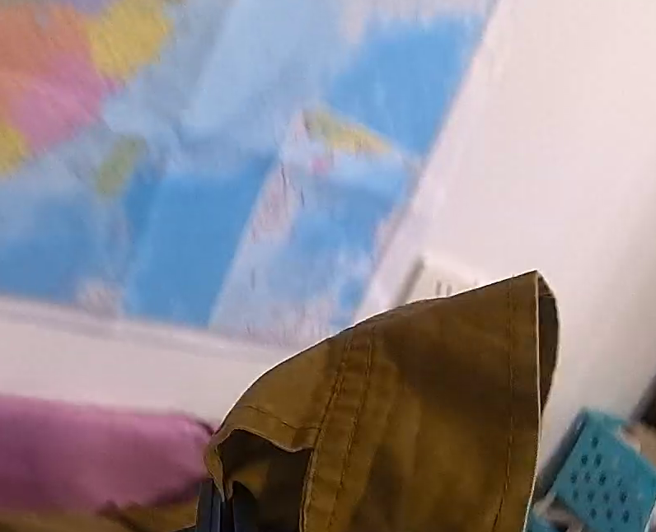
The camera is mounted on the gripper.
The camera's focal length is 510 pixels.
> How far is the spot at pixel 50,8 from where the picture was taken? Use mm. Roughly is fine. Tell me briefly.
Somewhere near 251 millimeters.
> What is the depth value of the spot at pixel 44,126? Use mm. Roughly is fine. Tell me briefly.
Close to 280 millimeters.
> Compare the spot at pixel 36,115 with the spot at pixel 605,333: which one is closer to the camera? Tell me briefly.
Looks like the spot at pixel 36,115.
> Report the depth value at the spot at pixel 569,153. Use mm. Roughly is fine. Answer in a sentence.
I'd say 540 millimeters.
> What's the z-distance of the spot at pixel 615,240 from the camera? Use mm. Roughly is fine. Tell me briefly.
Looks like 670 millimeters.
